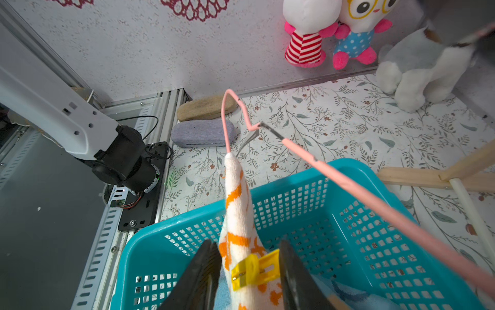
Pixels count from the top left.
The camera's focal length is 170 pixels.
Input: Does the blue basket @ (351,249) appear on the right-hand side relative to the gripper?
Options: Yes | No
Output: Yes
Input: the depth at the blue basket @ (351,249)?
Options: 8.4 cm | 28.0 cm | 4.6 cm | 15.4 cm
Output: 28.0 cm
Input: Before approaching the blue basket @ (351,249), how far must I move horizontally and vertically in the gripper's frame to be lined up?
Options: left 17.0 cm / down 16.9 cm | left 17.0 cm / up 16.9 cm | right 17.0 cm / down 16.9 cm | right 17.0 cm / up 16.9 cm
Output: right 17.0 cm / down 16.9 cm
